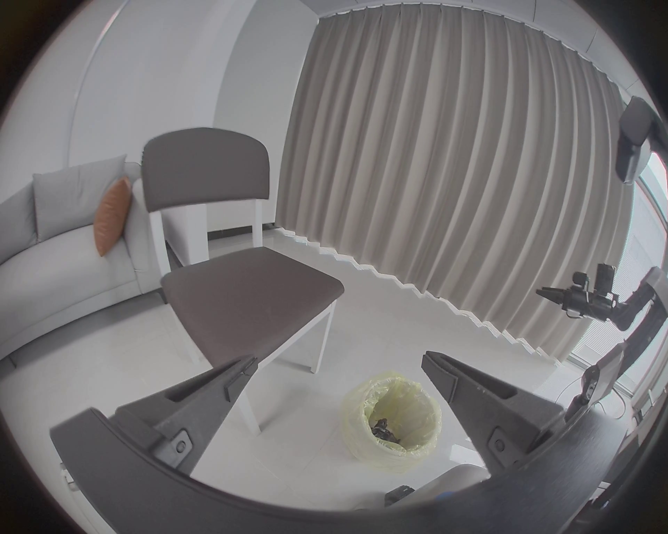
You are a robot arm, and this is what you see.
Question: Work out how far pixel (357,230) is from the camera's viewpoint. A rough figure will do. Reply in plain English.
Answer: It's about 1.7 metres away.

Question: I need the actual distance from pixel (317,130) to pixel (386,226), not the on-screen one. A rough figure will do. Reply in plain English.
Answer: That's roughly 1.2 metres.

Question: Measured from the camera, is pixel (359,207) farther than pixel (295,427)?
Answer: Yes.

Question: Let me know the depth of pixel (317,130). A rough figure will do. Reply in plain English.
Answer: Around 1.6 metres.

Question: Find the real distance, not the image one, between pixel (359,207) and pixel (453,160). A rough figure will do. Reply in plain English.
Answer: Roughly 0.9 metres.

